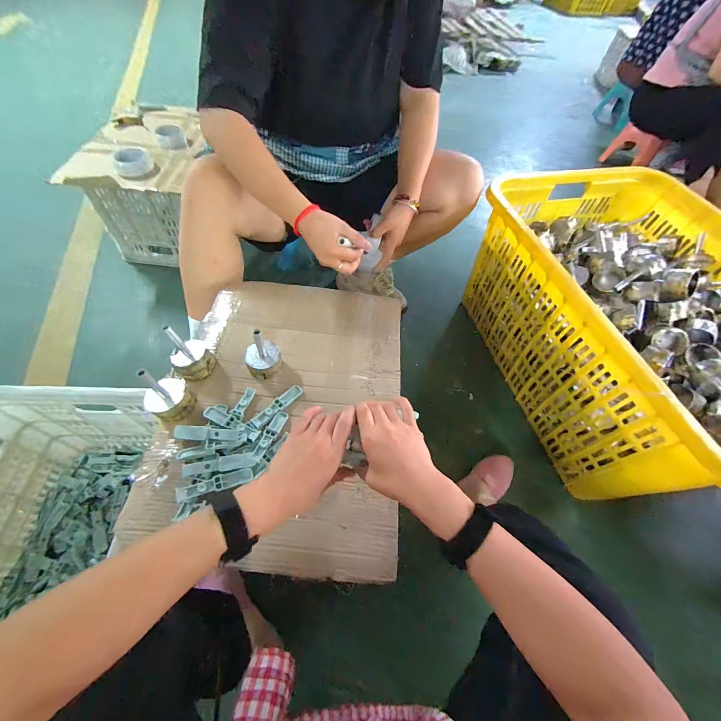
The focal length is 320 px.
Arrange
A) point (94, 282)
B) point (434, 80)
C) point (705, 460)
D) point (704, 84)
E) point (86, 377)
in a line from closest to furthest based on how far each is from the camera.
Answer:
1. point (705, 460)
2. point (434, 80)
3. point (86, 377)
4. point (94, 282)
5. point (704, 84)

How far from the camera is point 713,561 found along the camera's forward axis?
93.0 cm

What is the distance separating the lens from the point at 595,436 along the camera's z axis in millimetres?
689

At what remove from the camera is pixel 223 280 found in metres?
0.74

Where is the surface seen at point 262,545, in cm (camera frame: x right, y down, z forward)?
(-13.0, 24.6, 42.4)

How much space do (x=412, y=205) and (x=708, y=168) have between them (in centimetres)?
176.0

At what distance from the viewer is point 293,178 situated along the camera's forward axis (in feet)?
2.62

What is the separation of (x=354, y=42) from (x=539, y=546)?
0.98 meters

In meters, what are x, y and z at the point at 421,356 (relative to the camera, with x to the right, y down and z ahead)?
(0.199, -0.012, 1.037)

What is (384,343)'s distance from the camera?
655mm

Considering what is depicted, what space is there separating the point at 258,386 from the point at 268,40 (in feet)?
2.07

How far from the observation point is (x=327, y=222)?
552 millimetres

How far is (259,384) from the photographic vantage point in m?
0.58

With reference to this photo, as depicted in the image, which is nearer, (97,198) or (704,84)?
(97,198)

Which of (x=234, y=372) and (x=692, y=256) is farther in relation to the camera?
(x=692, y=256)

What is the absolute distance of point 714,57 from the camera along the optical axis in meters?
1.45

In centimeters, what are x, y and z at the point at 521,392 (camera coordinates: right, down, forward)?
(46.3, 9.3, 92.1)

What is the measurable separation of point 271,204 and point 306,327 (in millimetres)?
252

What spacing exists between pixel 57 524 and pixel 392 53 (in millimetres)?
1197

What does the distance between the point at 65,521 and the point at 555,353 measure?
3.703 feet

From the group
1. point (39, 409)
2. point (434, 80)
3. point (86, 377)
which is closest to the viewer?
point (39, 409)

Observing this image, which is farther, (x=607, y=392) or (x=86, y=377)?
(x=86, y=377)

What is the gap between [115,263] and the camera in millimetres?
1171
